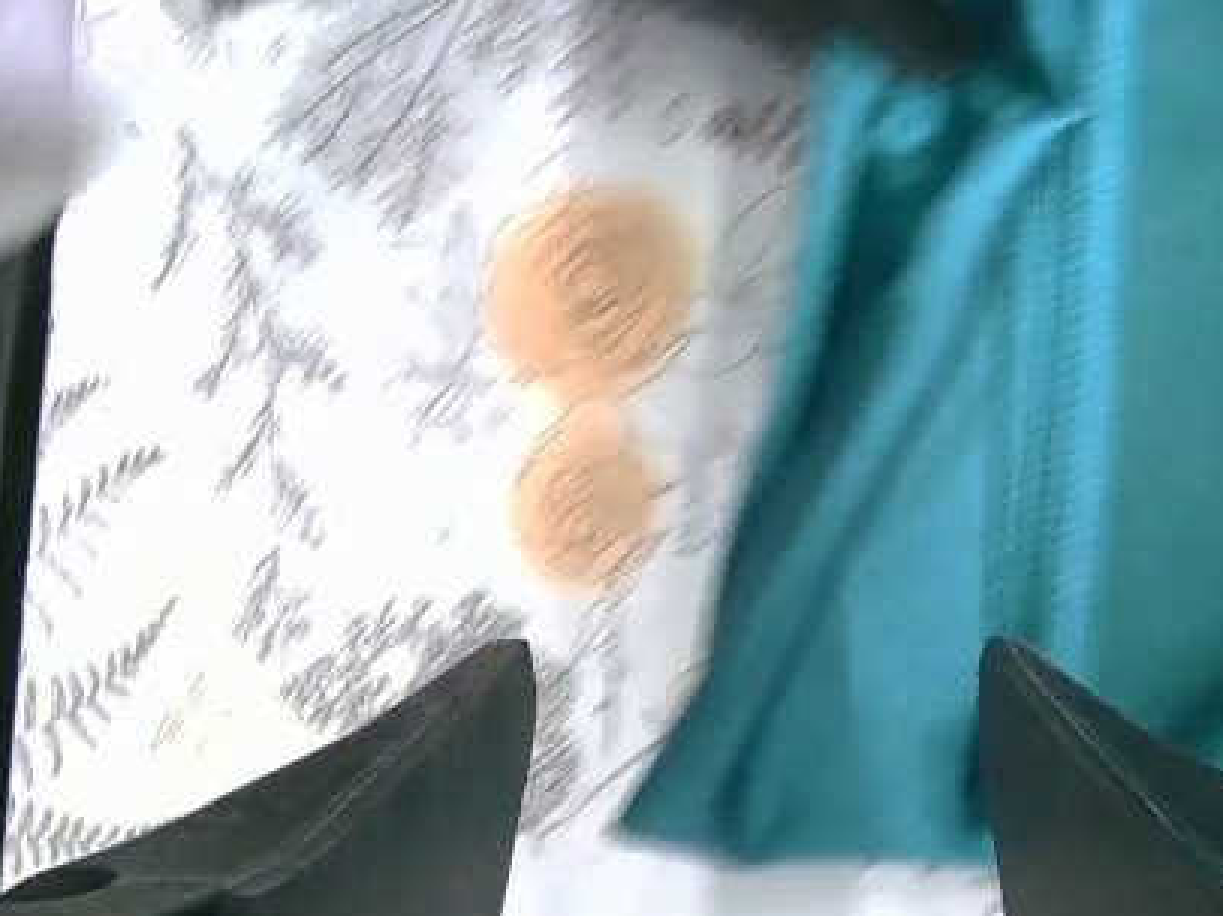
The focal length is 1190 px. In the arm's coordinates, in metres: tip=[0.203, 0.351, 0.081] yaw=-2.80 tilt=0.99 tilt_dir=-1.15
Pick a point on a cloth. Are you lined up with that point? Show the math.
Cloth: pixel (284, 441)
Going straight down, the gripper lands at: (794, 664)
Offset right in the image ≈ -0.102 m
Offset up in the image ≈ 0.043 m
Image right, in the arm's axes = (cos(yaw), sin(yaw)) = (cos(-2.80), sin(-2.80)) = (-0.942, -0.335)
Image up, in the arm's axes = (-sin(yaw), cos(yaw)) = (0.335, -0.942)
Move = offset right × image right + offset up × image up = -0.102 × (-0.942, -0.335) + 0.043 × (0.335, -0.942) = (0.110, -0.006) m
Target = tip + move = (0.203, 0.351) + (0.110, -0.006) = (0.313, 0.345) m
Distance to move = √(0.110² + (-0.006)²) = 0.110 m
Lined up (within 0.02 m)? 0.110 ≥ 0.02, so no
